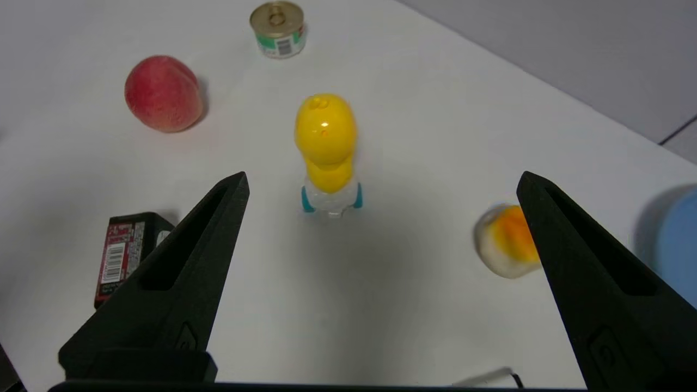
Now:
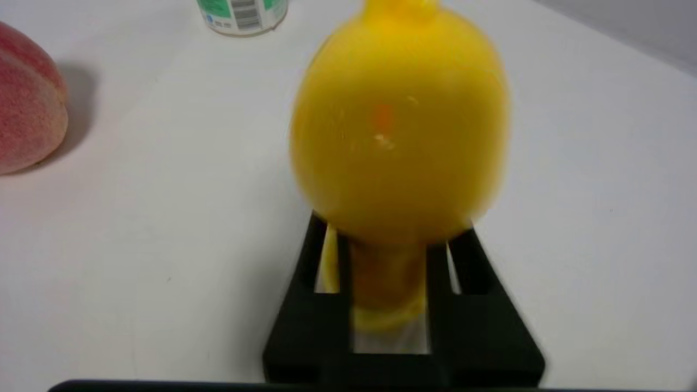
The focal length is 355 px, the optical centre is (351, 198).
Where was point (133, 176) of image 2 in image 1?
[233, 131]
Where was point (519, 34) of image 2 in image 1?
[439, 54]
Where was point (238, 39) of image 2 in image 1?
[279, 60]
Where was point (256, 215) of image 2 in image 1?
[293, 149]
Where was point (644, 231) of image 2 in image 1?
[482, 156]
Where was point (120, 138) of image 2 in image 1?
[223, 114]
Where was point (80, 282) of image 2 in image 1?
[216, 176]
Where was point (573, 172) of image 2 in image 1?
[452, 129]
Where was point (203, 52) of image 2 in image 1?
[261, 68]
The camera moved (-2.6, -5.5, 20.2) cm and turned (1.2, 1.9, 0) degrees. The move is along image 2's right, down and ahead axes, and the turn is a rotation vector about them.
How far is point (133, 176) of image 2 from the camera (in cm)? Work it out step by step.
Match in image 1: (233, 131)
Lens distortion: small
Without the rotation = (233, 131) rotated by (-1.2, -1.9, 0) degrees = (220, 138)
Parallax in x = 220 − 133 = 87 px
Pixels from centre = 220 − 351 = -131 px
Depth = (focal length × move right − pixels from centre × move ahead) / parallax = (355 × (-2.6) − (-131) × 20.2) / 87 = (-923 − (-2646.2)) / 87 = 1723.2 / 87 = 19.8 cm
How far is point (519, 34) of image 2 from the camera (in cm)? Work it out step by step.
Match in image 1: (439, 54)
Lens distortion: small
Without the rotation = (439, 54) rotated by (-1.2, -1.9, 0) degrees = (426, 64)
Parallax in x = 426 − 519 = -93 px
Pixels from centre = 426 − 351 = 75 px
Depth = (focal length × move right − pixels from centre × move ahead) / parallax = (355 × (-2.6) − 75 × 20.2) / (-93) = (-923 − 1515) / (-93) = -2438 / (-93) = 26.2 cm
